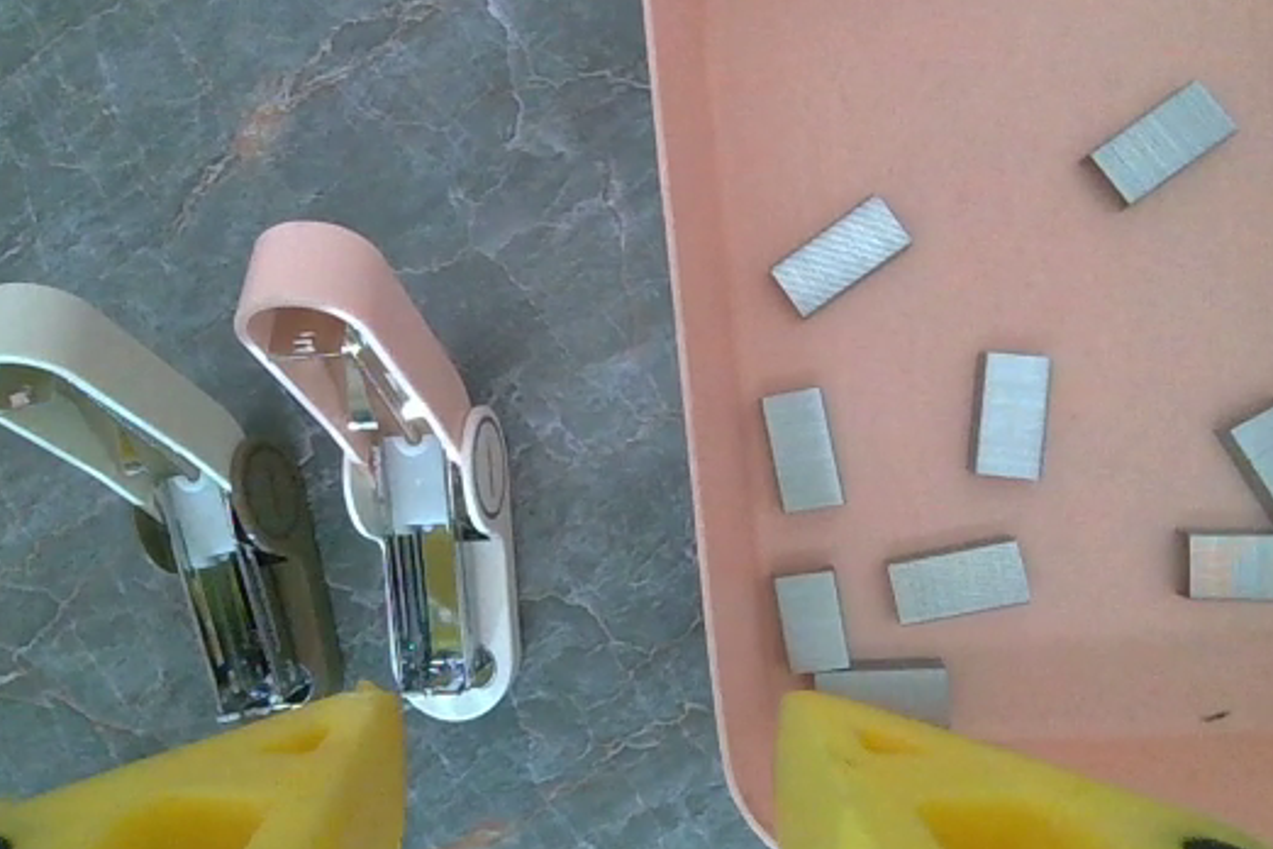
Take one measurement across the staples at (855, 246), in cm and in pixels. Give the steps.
Physical span ≈ 2.6 cm
Opposite edges: (785, 295), (897, 217)
Apparent span = √((897 - 785)² + (295 - 217)²) = 136 px
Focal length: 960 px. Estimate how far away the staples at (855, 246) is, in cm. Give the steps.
Depth = focal length × physical span / apparent span = 960 × 2.6 / 136 = 18.4 cm
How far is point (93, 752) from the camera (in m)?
0.227
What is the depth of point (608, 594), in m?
0.204
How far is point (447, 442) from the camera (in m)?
0.181
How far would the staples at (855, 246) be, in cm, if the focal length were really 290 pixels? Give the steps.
Depth = focal length × physical span / apparent span = 290 × 2.6 / 136 = 5.5 cm
